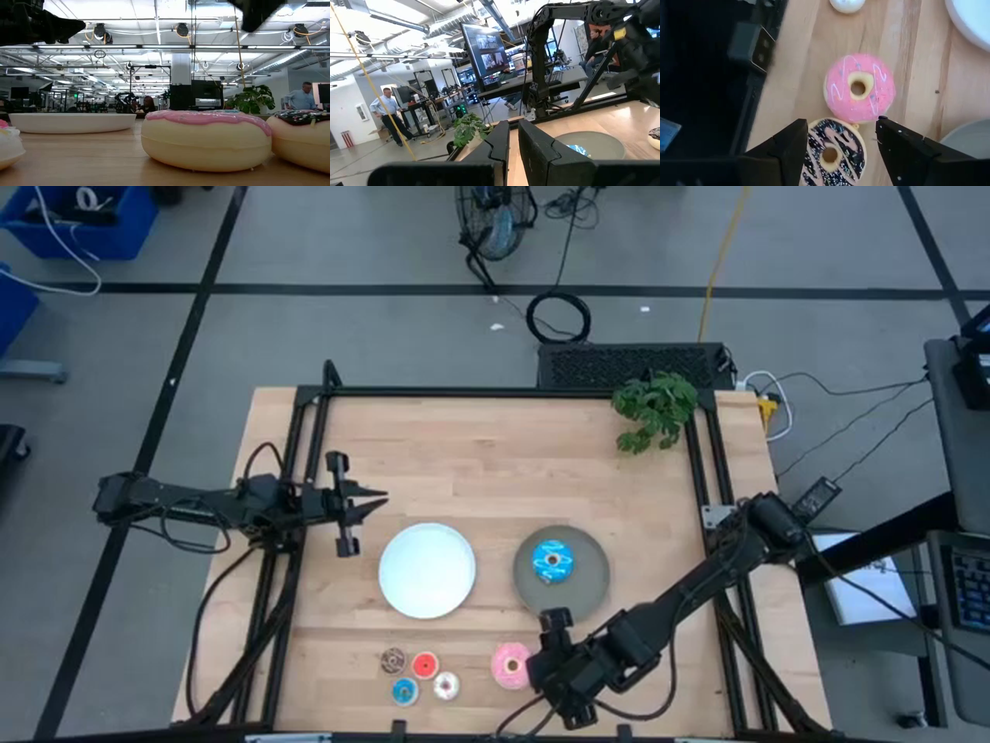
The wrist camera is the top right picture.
gripper advance to level with the dark brown sprinkled donut seen at (833,152):
2 inches
Vertical direction from the tool axis to the dark brown sprinkled donut seen at (833,152) in wrist view:
Down
